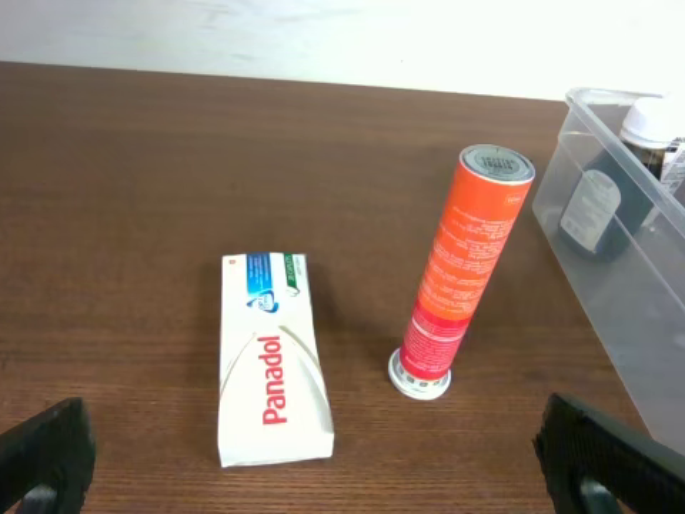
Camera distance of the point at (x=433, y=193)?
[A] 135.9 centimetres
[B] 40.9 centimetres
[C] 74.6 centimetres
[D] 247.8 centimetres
B
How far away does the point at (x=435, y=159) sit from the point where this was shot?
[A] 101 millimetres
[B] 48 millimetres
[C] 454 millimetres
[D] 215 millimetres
C
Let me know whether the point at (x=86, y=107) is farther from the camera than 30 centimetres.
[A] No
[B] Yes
B
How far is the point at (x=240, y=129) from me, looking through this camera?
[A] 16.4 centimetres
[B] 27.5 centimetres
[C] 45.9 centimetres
C
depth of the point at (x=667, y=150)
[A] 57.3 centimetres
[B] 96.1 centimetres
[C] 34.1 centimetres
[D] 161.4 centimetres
C
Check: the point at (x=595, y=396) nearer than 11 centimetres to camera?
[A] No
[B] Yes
A
